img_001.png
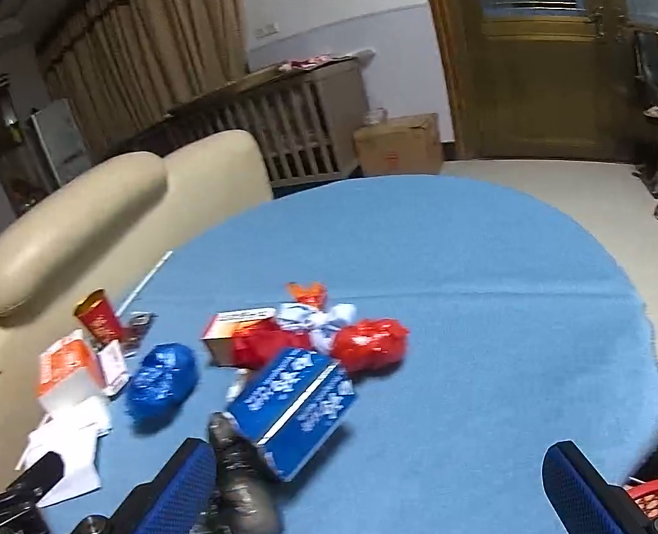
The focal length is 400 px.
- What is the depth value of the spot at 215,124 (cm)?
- 237 cm
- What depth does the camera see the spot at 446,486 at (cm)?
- 25 cm
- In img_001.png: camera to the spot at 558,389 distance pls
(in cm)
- 29 cm
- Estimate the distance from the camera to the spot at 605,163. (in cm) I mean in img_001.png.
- 208 cm
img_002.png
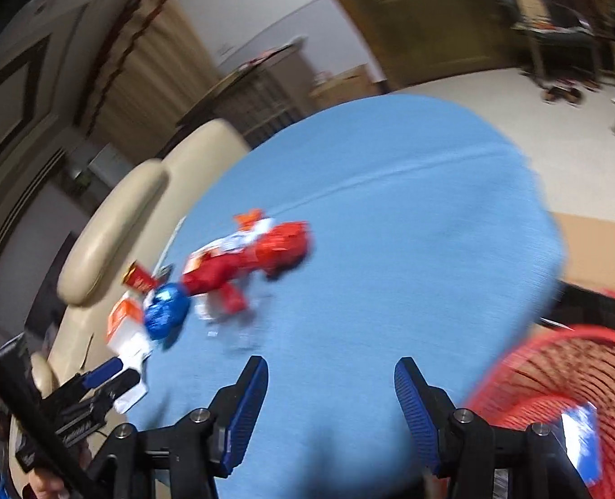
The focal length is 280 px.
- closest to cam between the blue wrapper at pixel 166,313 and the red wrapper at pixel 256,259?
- The red wrapper
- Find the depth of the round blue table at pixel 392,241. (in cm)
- 27 cm
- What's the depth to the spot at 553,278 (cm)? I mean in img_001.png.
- 41 cm
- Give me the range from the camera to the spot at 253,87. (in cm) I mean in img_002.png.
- 187 cm
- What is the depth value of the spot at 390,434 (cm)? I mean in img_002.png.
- 16 cm
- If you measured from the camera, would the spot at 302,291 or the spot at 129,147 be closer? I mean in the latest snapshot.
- The spot at 302,291
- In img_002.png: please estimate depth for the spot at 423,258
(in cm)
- 24 cm
